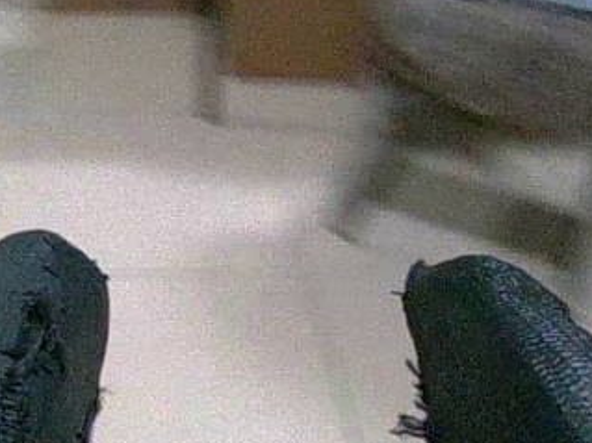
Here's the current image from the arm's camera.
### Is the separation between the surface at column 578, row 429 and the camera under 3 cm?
no

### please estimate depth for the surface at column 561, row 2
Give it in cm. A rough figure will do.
99 cm

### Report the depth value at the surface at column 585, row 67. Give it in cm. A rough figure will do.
95 cm

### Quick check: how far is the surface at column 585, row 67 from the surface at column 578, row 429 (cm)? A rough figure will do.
96 cm

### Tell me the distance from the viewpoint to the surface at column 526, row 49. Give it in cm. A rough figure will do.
96 cm

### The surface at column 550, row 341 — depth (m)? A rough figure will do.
0.08 m

